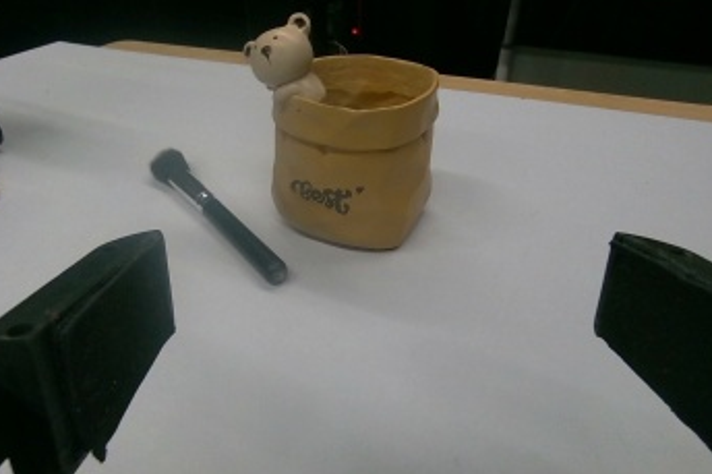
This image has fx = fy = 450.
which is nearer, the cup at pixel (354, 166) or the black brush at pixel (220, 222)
the cup
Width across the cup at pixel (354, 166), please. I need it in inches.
2.9 in
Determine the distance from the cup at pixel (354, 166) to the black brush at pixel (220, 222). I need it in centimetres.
8.6 cm
